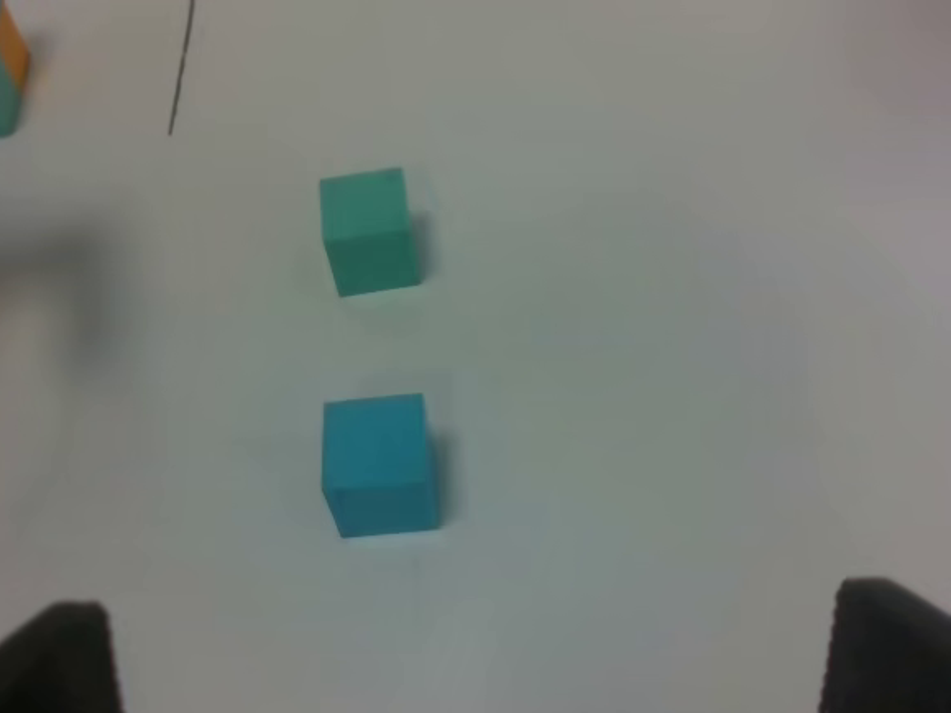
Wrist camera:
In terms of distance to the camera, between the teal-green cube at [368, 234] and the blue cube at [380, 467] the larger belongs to the teal-green cube.
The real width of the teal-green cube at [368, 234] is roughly 4.0 centimeters.
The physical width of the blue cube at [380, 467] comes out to 4.2 centimeters.
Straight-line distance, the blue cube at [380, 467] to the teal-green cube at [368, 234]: 13.2 centimeters.
